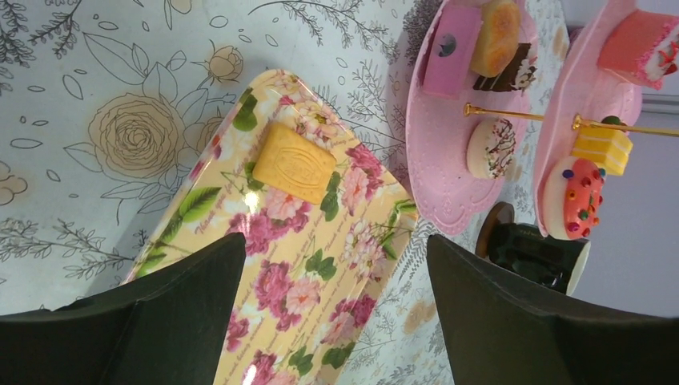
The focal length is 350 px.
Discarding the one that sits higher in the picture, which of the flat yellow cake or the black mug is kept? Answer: The black mug.
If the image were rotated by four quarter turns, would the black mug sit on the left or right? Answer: Right.
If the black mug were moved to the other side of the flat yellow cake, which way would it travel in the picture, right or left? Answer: Left.
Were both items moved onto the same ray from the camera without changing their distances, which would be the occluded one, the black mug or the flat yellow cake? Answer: The black mug.
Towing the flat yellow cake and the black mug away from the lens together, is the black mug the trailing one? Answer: No.
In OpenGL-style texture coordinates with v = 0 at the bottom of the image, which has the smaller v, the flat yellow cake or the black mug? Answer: The black mug.
